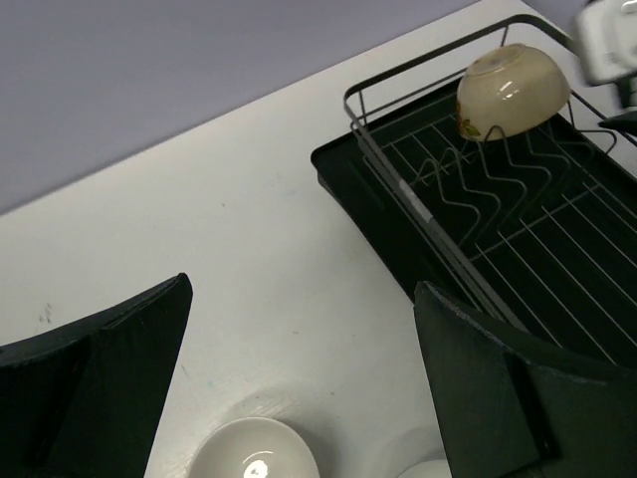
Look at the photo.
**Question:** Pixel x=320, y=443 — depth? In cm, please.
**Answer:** 38.0 cm

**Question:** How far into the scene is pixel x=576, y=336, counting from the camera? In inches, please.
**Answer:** 14.3 in

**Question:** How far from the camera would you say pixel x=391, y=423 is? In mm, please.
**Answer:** 384 mm

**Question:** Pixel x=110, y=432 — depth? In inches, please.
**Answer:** 3.7 in

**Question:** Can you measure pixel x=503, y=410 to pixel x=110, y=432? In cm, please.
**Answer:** 9.0 cm

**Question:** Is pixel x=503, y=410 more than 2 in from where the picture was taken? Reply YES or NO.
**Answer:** YES

